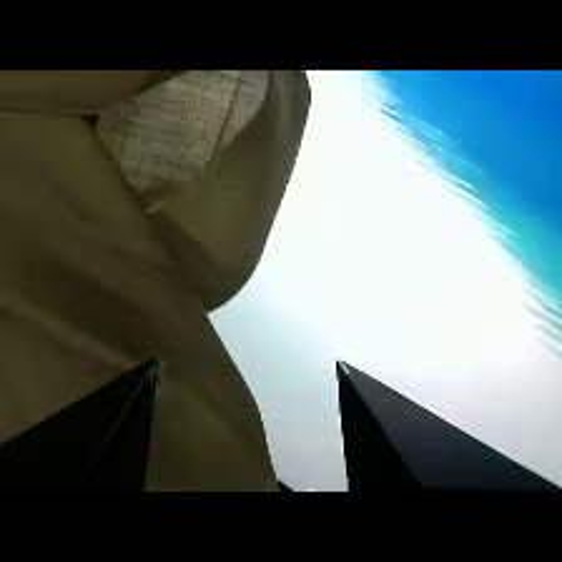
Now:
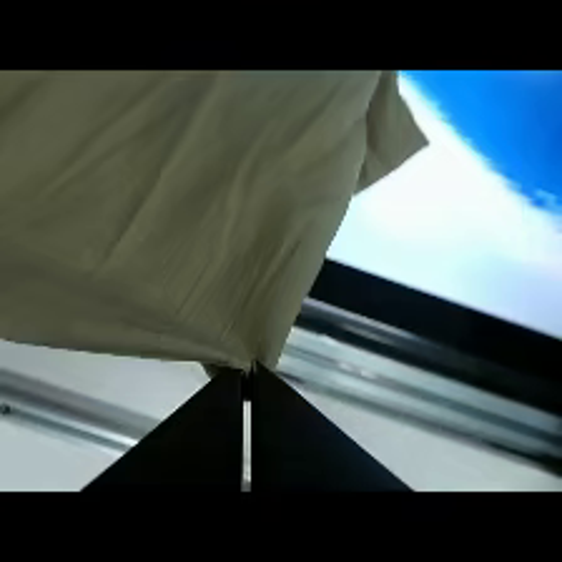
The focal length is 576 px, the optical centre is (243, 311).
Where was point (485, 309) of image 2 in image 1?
out of view
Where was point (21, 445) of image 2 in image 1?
out of view
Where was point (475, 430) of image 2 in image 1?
out of view
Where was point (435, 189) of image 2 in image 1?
out of view
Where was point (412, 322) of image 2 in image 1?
out of view
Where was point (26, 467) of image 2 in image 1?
out of view
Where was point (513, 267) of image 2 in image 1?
out of view
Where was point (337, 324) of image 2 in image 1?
out of view
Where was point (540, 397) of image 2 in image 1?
out of view
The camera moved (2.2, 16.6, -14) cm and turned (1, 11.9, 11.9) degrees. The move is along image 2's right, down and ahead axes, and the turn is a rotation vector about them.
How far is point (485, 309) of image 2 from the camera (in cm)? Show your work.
Match in image 1: out of view, so can't triangulate
Estimated depth ≈ 42.2 cm
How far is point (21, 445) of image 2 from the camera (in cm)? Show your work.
Match in image 1: out of view, so can't triangulate
Estimated depth ≈ 45.1 cm
